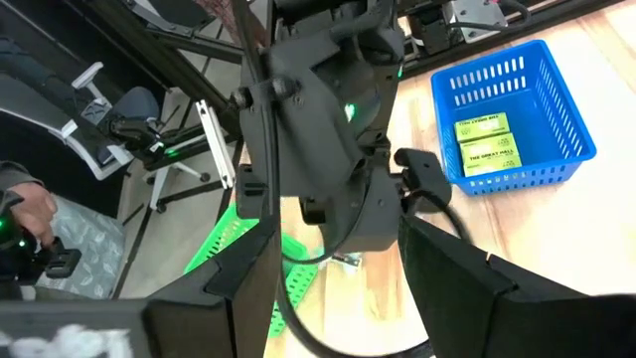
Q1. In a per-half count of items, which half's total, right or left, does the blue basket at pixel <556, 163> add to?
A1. right

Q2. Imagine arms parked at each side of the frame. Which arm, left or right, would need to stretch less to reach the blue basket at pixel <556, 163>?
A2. right

